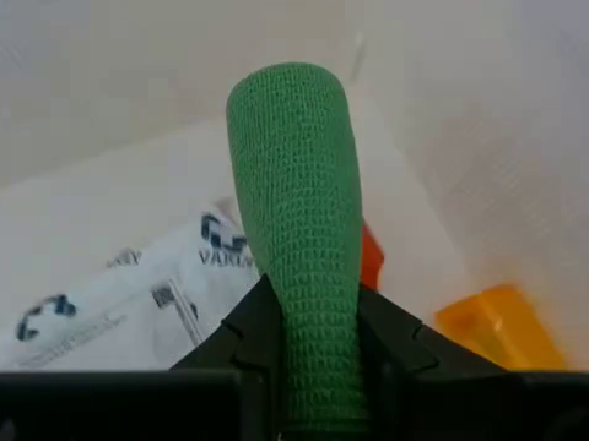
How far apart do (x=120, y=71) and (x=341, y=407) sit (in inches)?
7.34

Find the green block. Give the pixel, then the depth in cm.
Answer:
[293,159], 10.0 cm

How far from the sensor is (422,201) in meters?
0.257

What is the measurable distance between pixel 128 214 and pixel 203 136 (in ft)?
0.221

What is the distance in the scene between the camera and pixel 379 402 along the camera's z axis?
7.0 centimetres

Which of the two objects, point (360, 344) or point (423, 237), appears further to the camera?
point (423, 237)

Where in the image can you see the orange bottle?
(492,321)

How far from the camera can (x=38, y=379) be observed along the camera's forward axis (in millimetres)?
34

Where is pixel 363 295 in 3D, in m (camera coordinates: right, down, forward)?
(0.015, 0.017, 0.089)

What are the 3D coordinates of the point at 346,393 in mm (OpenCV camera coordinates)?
(10, 33, 77)

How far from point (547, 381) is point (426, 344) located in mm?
32

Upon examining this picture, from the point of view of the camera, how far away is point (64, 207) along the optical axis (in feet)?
0.710

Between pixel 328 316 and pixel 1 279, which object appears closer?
pixel 328 316

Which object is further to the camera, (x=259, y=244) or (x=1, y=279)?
(x=1, y=279)

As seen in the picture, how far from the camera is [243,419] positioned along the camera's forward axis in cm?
3.8

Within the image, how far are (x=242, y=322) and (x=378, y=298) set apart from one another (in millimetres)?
31

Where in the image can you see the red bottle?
(371, 260)

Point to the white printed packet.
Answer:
(106,311)

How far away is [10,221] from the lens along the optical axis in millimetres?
209

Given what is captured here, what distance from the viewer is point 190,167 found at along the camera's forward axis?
23.9 cm

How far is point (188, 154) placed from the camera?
0.795 ft
